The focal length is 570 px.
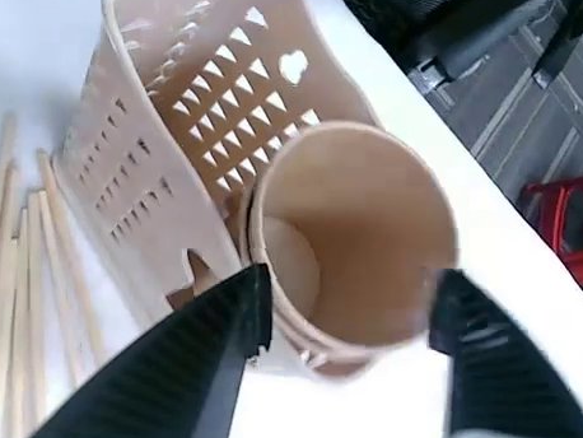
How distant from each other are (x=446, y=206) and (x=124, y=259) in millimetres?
163

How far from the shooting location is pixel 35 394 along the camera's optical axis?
0.908 feet

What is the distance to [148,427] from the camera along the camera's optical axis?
0.287ft

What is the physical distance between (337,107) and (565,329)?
12.69 inches

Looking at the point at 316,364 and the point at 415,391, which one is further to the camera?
the point at 415,391

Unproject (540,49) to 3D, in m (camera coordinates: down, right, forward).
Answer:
(-0.467, 0.684, 1.548)

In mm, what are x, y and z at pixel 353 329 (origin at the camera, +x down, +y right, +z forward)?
(39, 22, 203)

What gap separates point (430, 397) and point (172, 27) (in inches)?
11.00

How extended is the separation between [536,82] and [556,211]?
411 mm

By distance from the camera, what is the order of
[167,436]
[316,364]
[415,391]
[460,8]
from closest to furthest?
[167,436]
[316,364]
[415,391]
[460,8]

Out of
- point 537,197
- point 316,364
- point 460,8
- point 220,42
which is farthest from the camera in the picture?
point 537,197

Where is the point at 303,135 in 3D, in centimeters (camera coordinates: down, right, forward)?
(-2.6, 0.4, 17.9)

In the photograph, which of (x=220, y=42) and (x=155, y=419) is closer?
(x=155, y=419)

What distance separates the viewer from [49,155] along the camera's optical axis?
0.305m

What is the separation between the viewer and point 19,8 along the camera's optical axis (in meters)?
0.318

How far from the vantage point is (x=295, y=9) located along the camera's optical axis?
0.706ft

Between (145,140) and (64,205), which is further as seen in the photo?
(64,205)

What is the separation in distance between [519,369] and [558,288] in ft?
1.290

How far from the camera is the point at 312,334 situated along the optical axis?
168 mm

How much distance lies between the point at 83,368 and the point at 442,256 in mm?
190

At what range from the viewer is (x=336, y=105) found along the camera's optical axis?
222 millimetres

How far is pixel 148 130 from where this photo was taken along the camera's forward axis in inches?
7.32

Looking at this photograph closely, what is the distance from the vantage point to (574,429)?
0.275 feet
